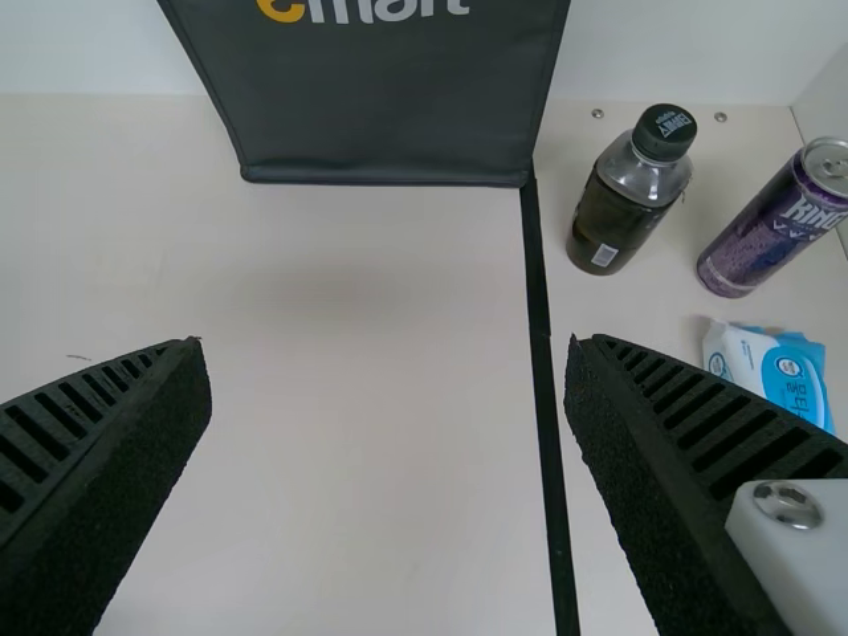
Would you say the dark bottle is wider than 200 mm? Answer yes or no.
Answer: no
How far does the camera sit from the purple can?
Answer: about 397 mm
